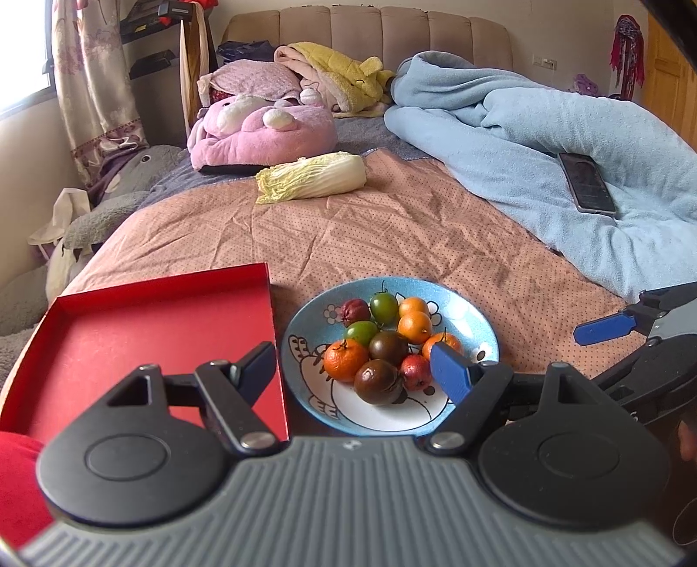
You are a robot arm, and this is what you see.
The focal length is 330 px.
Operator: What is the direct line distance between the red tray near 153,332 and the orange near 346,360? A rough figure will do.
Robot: About 235mm.
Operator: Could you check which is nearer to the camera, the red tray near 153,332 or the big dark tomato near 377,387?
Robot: The big dark tomato.
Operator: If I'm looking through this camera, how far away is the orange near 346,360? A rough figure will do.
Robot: Close to 271mm.
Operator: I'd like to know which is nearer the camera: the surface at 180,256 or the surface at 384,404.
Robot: The surface at 384,404 is closer to the camera.
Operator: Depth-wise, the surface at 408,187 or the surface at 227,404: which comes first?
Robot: That's the surface at 227,404.
